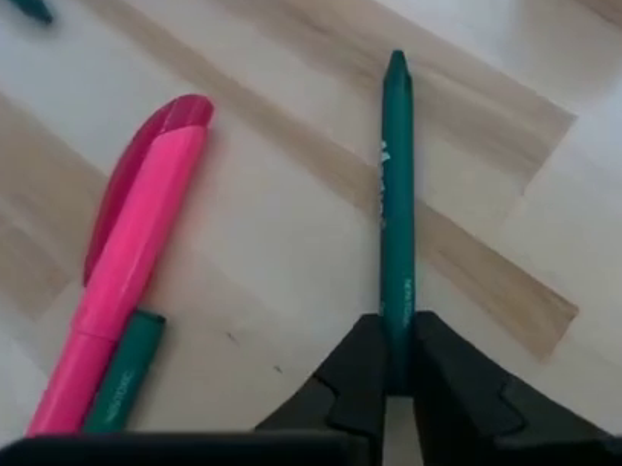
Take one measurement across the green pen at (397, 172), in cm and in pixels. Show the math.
True size ≈ 7.7 cm
Opposite edges: (397, 51), (397, 394)
Apparent size = 394 − 51 = 343 px
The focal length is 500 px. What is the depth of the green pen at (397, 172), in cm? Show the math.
Depth = focal length × true size ÷ apparent size = 500 × 7.7 ÷ 343 = 11.2 cm
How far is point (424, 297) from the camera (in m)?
0.104
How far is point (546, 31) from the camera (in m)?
0.120
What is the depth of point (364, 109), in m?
0.118
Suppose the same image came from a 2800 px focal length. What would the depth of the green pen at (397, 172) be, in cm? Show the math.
Depth = focal length × true size ÷ apparent size = 2800 × 7.7 ÷ 343 = 62.9 cm
